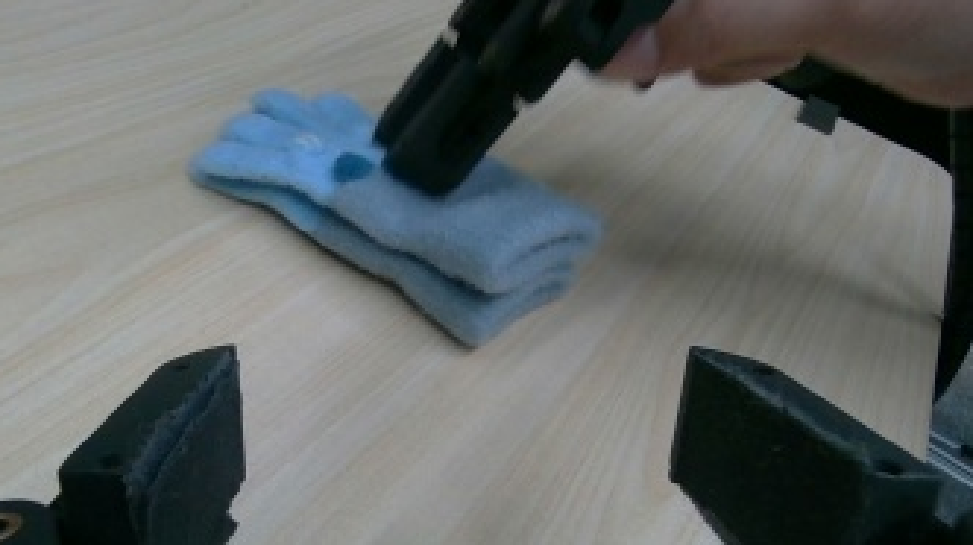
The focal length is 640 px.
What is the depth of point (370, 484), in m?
0.157
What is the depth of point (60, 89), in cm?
24.2
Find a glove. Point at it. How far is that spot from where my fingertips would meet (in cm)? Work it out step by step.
Where the fingertips would meet: pixel (458, 388), depth ≈ 11.4 cm
Glove: pixel (429, 238), depth ≈ 18.7 cm
Ahead = object depth - fingertip depth = 18.7 - 11.4 = 7.3 cm
Right of the fingertips ≈ -0.2 cm
Down from the fingertips ≈ -3.9 cm
Total distance = √(ahead² + right² + down²) = √(7.3² + (-0.2)² + (-3.9)²) = 8.3 cm
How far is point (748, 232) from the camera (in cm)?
27.6
